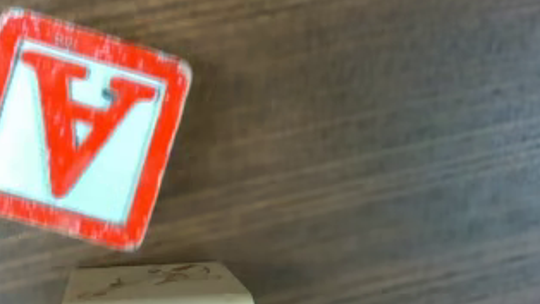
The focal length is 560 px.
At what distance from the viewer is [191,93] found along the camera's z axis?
0.115 m

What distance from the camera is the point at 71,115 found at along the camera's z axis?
0.256ft

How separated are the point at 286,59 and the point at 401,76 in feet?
0.083

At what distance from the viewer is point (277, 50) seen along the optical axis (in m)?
0.119

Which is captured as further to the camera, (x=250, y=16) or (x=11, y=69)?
(x=250, y=16)

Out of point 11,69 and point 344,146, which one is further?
point 344,146

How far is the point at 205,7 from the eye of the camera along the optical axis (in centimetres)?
11.5

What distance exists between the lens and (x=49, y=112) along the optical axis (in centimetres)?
7.7

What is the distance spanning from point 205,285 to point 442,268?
2.35 inches

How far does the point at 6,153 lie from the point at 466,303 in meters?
0.104

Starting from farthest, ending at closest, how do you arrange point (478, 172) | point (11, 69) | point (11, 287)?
point (478, 172) → point (11, 287) → point (11, 69)

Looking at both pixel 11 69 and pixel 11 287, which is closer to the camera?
pixel 11 69

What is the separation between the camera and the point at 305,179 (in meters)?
0.122

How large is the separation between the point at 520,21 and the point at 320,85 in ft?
0.154

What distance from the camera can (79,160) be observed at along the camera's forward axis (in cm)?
7.9

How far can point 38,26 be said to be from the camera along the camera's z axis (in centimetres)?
7.7

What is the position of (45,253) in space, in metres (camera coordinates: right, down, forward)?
(-0.045, 0.021, 0.107)

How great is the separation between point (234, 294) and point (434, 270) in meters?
0.058

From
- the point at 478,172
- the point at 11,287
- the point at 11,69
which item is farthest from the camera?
the point at 478,172

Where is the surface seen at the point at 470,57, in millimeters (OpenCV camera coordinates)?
(42, -20, 130)

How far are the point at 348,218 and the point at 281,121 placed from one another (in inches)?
1.01

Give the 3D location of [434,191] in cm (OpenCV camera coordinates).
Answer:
(3.5, 0.9, 12.9)

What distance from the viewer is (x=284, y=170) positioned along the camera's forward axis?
0.120 m
